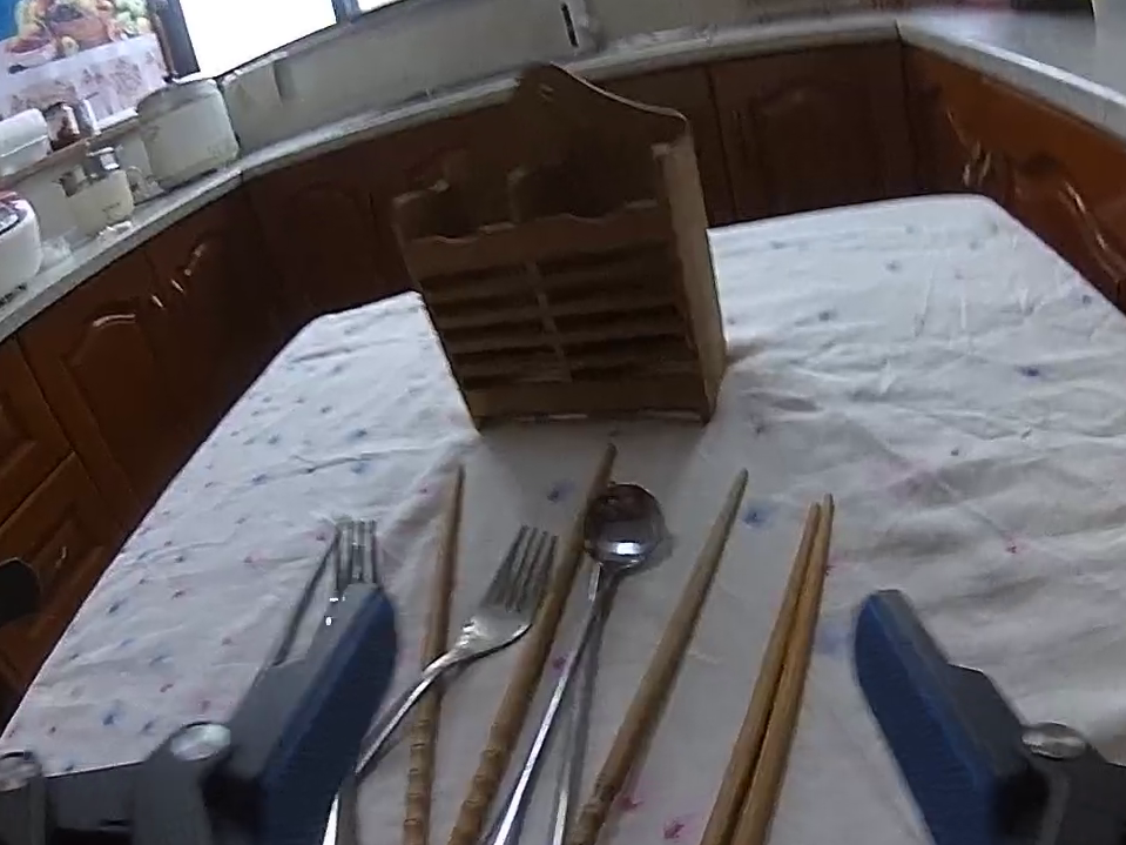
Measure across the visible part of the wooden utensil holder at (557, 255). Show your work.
True size ~ 18.8 cm
Edge pixels: (527, 73), (580, 415)
Size in the image = sqrt((580 - 527)**2 + (415 - 73)**2) = 346 px
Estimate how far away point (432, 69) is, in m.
1.795
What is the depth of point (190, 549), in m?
0.370
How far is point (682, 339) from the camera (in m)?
0.349
